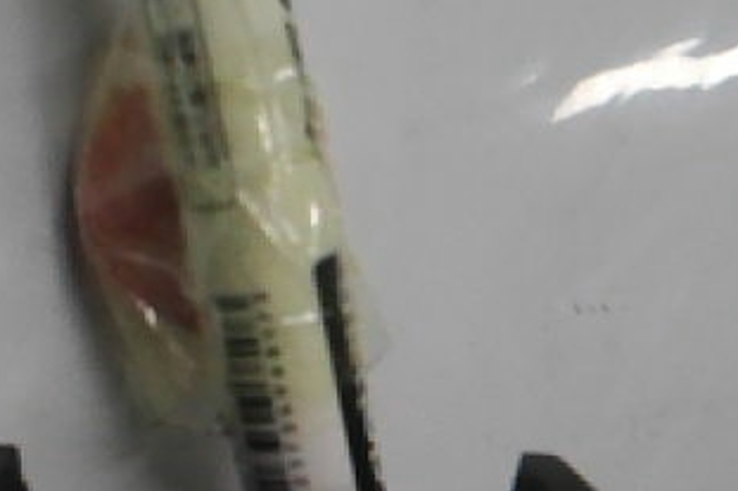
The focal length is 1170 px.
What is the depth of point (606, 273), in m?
0.158
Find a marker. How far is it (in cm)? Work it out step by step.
Location: (264, 240)
Edge pixels: (183, 245), (339, 216)
Size in pixels = √((339 - 183)² + (245 - 216)²) = 159 px
Actual size ≈ 1.8 cm
Distance = focal length · actual size / size in pixels = 1170 · 1.8 / 159 = 13.2 cm
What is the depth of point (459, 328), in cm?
15.0
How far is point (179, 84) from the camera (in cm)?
12.0
